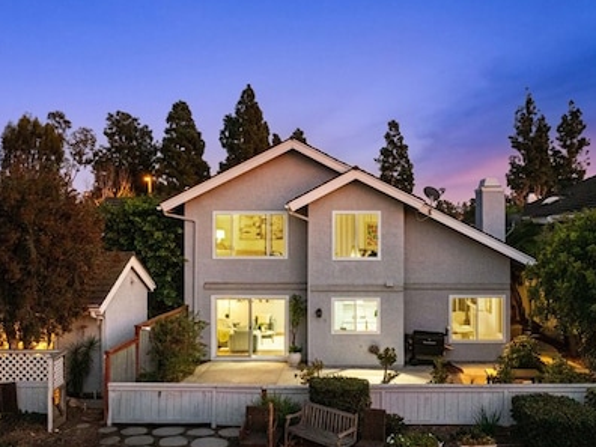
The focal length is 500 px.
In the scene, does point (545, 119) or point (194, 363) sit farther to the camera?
point (545, 119)

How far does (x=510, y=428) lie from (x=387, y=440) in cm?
254

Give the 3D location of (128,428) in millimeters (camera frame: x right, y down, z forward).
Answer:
(-3259, 3993, 10071)

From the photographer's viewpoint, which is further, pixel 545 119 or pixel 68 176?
pixel 545 119

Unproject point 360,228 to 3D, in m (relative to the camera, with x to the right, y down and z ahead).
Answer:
(1.96, 0.14, 15.31)

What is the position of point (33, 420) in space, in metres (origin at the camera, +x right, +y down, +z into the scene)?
(-5.20, 3.92, 10.47)

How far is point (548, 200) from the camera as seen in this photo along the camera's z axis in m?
25.1

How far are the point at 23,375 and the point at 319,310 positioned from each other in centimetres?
767

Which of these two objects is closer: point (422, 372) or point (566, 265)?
point (566, 265)

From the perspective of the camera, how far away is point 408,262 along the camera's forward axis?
1575 centimetres

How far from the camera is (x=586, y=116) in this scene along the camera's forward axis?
44.3 m

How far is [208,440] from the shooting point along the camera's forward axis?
9277 millimetres

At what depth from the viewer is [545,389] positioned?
9272 millimetres

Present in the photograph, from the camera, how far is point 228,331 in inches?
649

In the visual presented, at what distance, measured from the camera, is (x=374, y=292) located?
15037 mm

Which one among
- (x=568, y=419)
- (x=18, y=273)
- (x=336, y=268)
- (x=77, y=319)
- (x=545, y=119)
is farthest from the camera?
(x=545, y=119)

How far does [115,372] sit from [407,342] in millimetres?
8346

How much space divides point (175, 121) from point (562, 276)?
3362 centimetres

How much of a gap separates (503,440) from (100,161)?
44897 millimetres

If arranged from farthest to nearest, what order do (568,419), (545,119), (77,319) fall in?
(545,119)
(77,319)
(568,419)

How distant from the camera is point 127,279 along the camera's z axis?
14530 mm

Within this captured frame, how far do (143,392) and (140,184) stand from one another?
125 ft

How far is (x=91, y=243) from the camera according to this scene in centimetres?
1101
